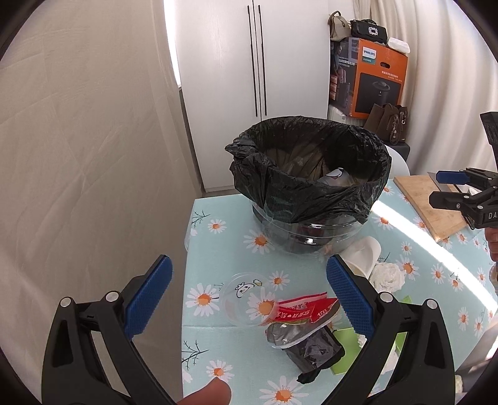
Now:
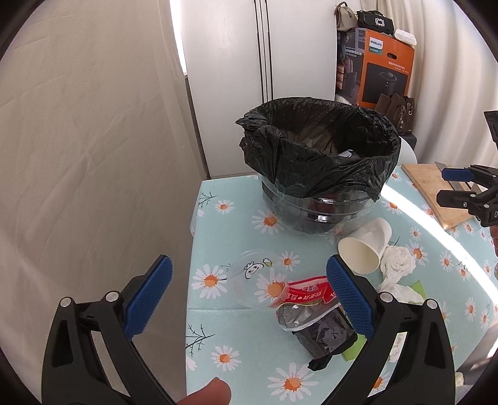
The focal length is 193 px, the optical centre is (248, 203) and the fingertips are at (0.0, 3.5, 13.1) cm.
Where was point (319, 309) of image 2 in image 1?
[307, 328]
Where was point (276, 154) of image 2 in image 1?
[264, 182]
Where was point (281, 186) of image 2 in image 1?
[269, 211]
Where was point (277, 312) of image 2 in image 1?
[266, 331]
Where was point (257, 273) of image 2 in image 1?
[248, 293]
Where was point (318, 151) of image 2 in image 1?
[305, 180]
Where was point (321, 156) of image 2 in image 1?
[308, 185]
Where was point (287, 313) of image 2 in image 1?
[277, 330]
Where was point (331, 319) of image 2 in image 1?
[318, 336]
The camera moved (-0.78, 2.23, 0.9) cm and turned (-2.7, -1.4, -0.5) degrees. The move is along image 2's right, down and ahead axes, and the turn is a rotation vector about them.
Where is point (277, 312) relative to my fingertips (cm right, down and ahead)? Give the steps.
Match in image 1: (266, 331)
Lens distortion: too large to triangulate
Estimated depth ≈ 19.7 cm
Right of the camera ≈ 3.4 cm
Down from the camera ≈ 12.8 cm
Offset = (right, down, depth) - fingertips = (3.4, 12.8, 19.7) - (0.0, 3.5, 13.1) = (3.4, 9.3, 6.6) cm
Between the fingers? no
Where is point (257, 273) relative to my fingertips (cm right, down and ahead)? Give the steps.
Match in image 1: (248, 293)
Lens distortion: small
Without the rotation = (248, 293) rotated by (2.7, 1.4, 0.5) degrees = (252, 282)
Parallax in y = 282 - 273 = 9 px, too small to triangulate
Estimated depth ≈ 29.4 cm
Right of the camera ≈ 1.4 cm
Down from the camera ≈ 11.3 cm
Offset = (right, down, depth) - fingertips = (1.4, 11.3, 29.4) - (0.0, 3.5, 13.1) = (1.4, 7.8, 16.3) cm
Between the fingers? no
